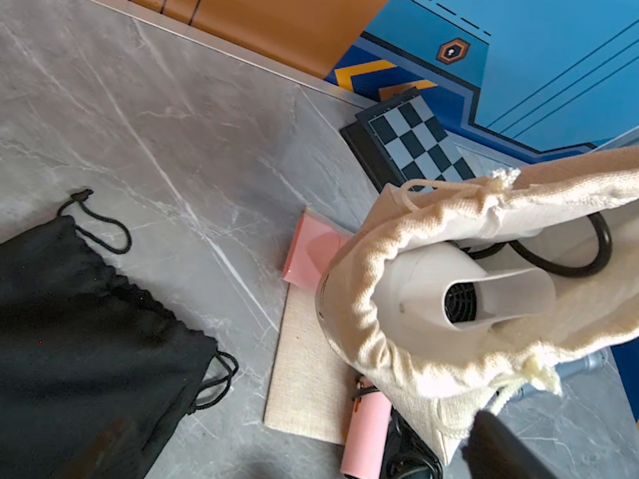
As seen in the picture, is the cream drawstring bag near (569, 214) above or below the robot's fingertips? Above.
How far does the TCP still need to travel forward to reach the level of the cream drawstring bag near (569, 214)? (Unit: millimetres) Approx. 85 millimetres.
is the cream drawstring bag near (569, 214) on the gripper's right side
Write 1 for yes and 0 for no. 1
